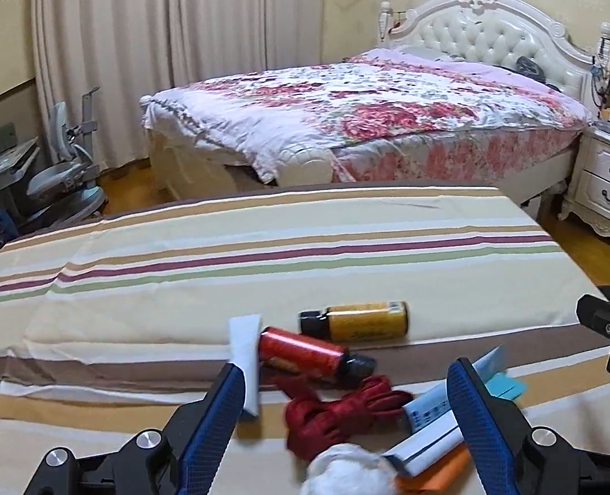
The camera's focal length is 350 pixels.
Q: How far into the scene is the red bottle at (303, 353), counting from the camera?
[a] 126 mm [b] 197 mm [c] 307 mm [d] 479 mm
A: [b]
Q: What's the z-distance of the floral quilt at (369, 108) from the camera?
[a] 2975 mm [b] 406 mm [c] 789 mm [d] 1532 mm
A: [c]
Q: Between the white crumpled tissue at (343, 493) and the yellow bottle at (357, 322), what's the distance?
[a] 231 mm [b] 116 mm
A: [b]
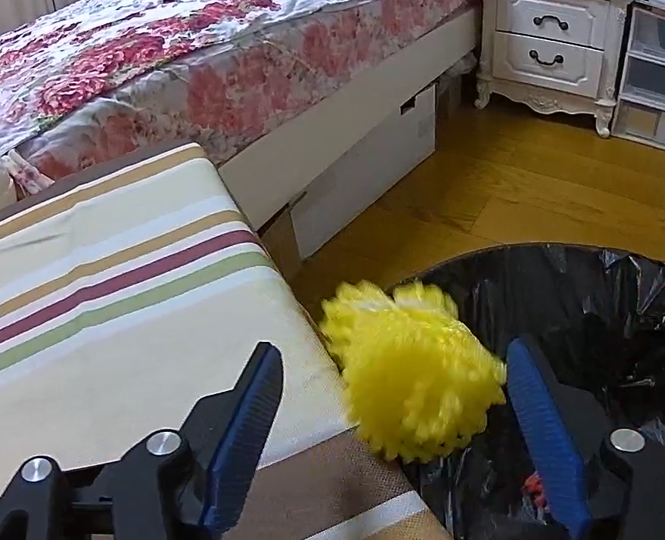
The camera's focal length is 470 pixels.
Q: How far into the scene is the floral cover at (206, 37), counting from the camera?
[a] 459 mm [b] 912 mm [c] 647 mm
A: [c]
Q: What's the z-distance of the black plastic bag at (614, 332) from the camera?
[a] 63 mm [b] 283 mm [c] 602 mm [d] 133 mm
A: [b]
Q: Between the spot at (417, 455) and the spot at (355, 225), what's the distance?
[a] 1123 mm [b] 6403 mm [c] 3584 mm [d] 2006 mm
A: [a]
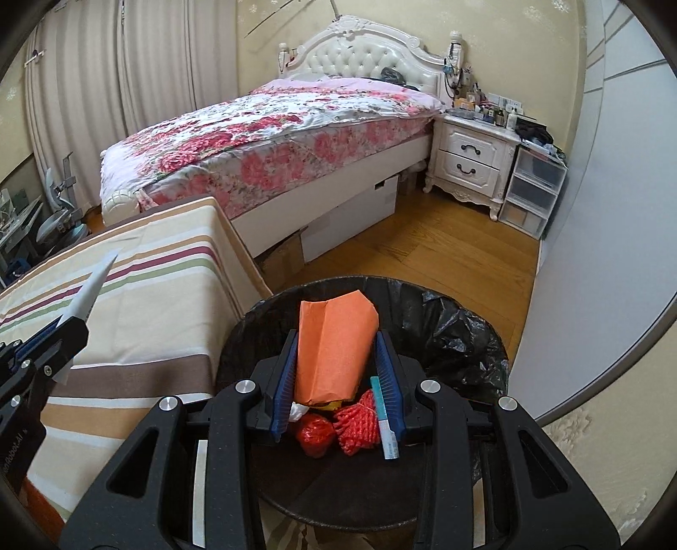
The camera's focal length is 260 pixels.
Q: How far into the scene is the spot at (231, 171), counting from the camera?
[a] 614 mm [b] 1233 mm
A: [a]
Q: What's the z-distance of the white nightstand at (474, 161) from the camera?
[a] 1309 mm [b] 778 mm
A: [a]
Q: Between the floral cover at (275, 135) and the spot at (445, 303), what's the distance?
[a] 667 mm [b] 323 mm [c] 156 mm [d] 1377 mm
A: [a]
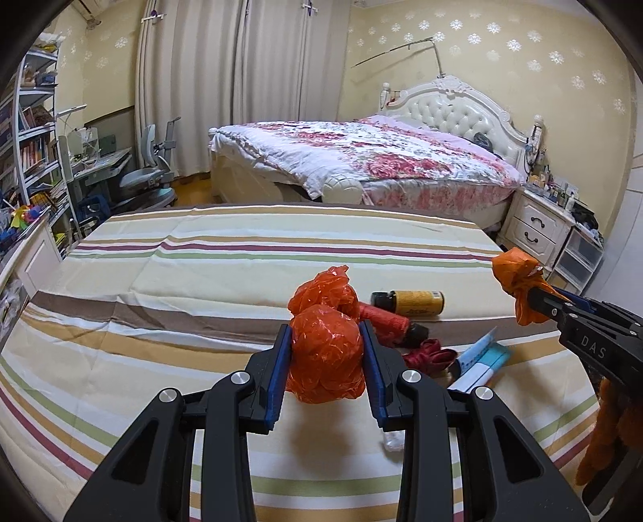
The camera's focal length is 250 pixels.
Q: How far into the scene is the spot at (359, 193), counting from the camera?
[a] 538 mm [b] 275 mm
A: [a]
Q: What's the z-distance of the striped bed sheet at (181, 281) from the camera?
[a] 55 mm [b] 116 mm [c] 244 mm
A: [c]
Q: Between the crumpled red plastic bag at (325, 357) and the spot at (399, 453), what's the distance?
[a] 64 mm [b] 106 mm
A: [b]
